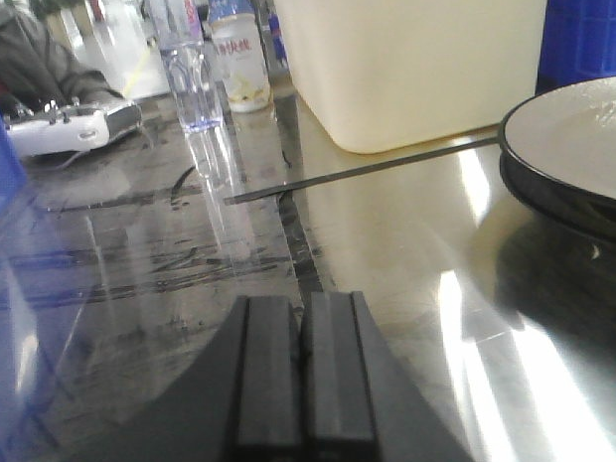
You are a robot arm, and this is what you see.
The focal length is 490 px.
Checking: how far is point x=162, y=33 from the disk at x=577, y=139? I need it in centimeters. No need to be exact.
=> 48cm
What's the camera's distance to the disk at x=577, y=139? I need it in centimeters. No need to be exact.
=> 35cm
Depth estimate for point x=367, y=59, please. I need it in centimeters. No need to be exact.
=> 44cm
What's the straight distance from the white controller at x=72, y=124 over to the small white bottle at x=237, y=60? I need it in centimeters. No need to be exact.
=> 23cm
Work out how far point x=392, y=50 is from point x=445, y=82. I need it in centimeters. No need to be exact.
=> 7cm
